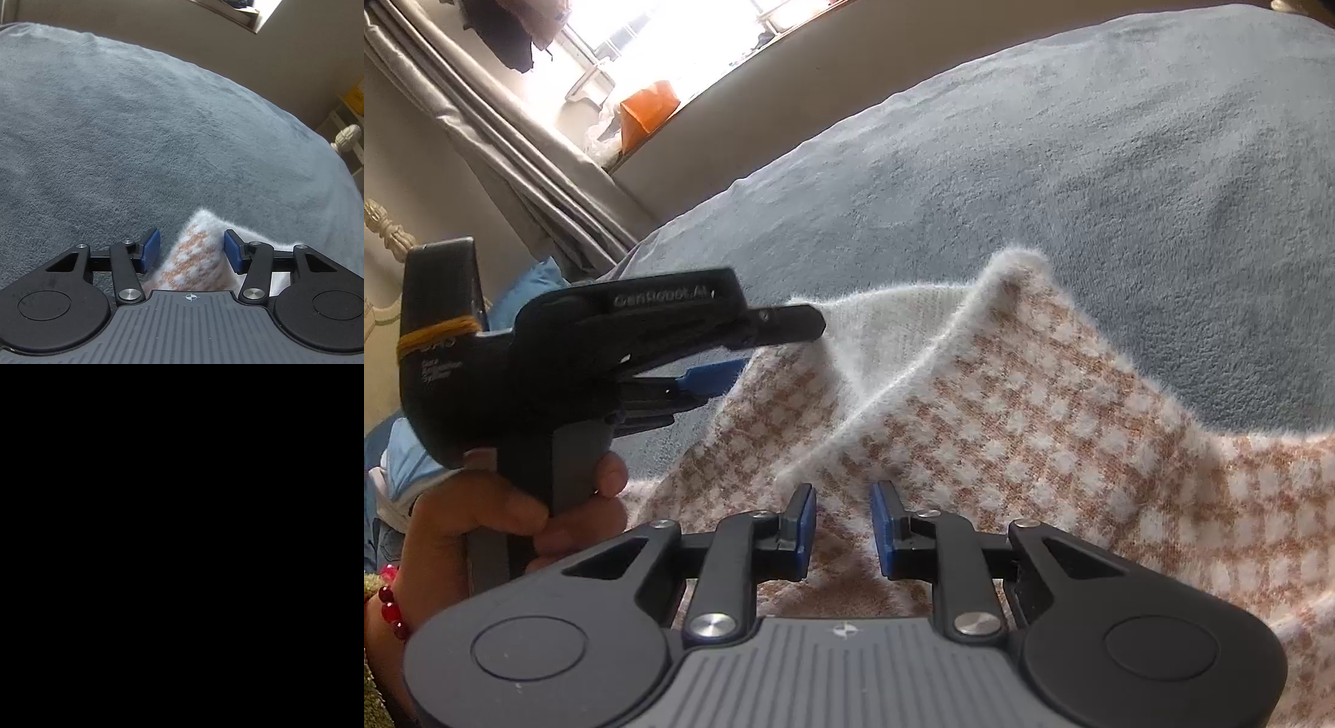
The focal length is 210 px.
Going by depth from the camera, is the spot at (x=114, y=223) the nearer one relative to the spot at (x=122, y=154)?
yes

Going by depth from the camera, is the knit seen at (x=199, y=246) the nearer one relative to the spot at (x=83, y=101)?
yes

Going by depth from the camera, is the spot at (x=134, y=107) the nearer one relative to the spot at (x=144, y=228)?
no

Going by depth from the camera, is the spot at (x=152, y=152) the nearer one relative to the spot at (x=74, y=230)?
no

distance from the spot at (x=83, y=101) to the knit seen at (x=199, y=246) (metres)? Just the number.
0.216

Between the spot at (x=74, y=230) and the spot at (x=114, y=223), what's the distance (metres)? Just the number.
0.034

Measure the straight-line distance from the spot at (x=122, y=154) to the spot at (x=134, y=107). Give it in metres. Just the number.
0.089

